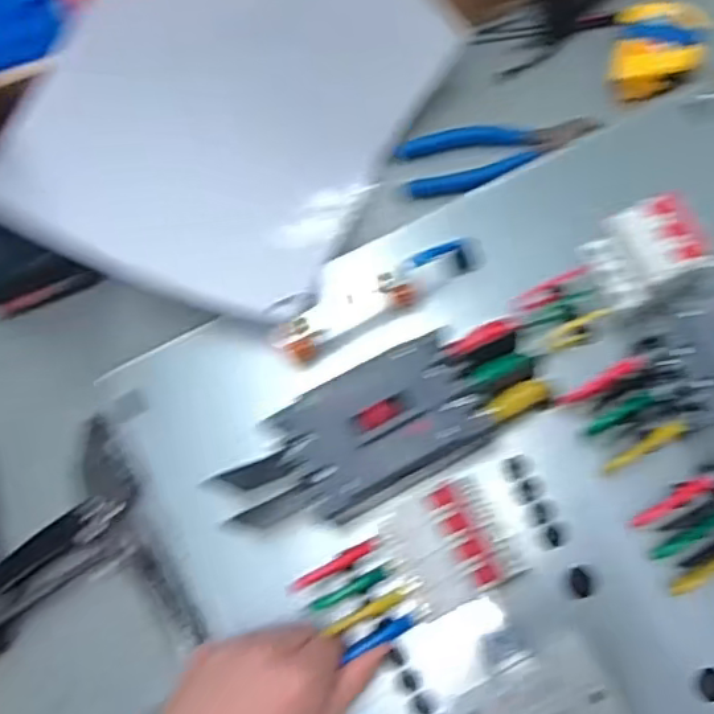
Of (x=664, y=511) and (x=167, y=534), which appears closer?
(x=664, y=511)

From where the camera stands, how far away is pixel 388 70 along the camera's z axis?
589 mm

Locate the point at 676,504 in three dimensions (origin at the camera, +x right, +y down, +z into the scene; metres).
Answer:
(0.216, 0.099, 0.472)

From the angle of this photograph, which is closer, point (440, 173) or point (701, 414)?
point (701, 414)

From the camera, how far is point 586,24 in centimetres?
62.6

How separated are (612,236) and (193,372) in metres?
0.308

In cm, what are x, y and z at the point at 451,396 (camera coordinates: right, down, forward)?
(6.2, 2.6, 47.8)

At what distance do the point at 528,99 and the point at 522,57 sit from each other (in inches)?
1.51

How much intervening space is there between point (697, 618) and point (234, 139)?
1.542 feet

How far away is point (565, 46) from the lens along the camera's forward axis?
634mm

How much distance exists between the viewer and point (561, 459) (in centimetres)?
50.0

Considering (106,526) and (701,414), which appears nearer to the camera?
(701,414)

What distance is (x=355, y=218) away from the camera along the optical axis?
0.609 metres

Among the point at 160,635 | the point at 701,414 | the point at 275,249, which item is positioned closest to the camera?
the point at 701,414

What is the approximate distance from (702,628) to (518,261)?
1.044 feet

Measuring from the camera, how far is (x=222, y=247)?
1.957 ft

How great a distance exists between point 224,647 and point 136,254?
0.286 meters

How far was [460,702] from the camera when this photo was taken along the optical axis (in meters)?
0.463

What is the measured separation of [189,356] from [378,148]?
8.45 inches

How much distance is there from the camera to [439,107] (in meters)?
0.653

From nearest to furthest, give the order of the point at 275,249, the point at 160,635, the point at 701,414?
the point at 701,414 < the point at 160,635 < the point at 275,249

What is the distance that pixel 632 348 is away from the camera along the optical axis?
0.488m

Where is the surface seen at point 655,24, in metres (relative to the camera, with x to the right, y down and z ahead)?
(0.235, -0.259, 0.591)
